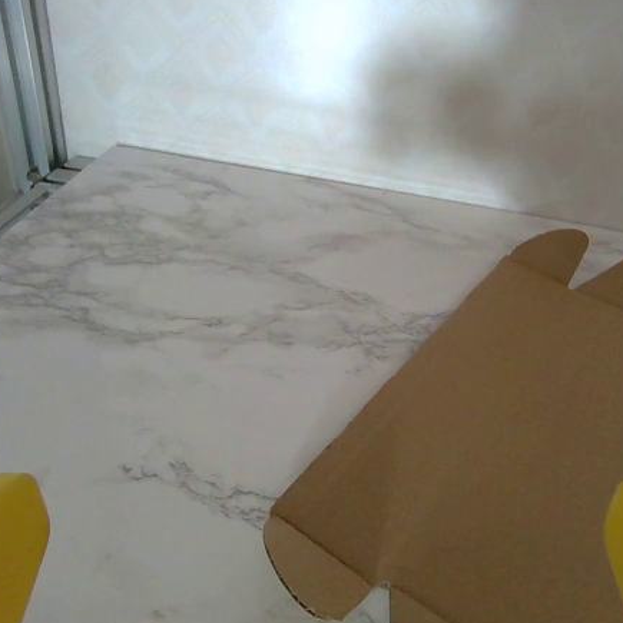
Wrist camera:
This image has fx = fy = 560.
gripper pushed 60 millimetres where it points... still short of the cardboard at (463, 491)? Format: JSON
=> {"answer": true}
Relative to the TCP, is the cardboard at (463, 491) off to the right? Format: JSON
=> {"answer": true}
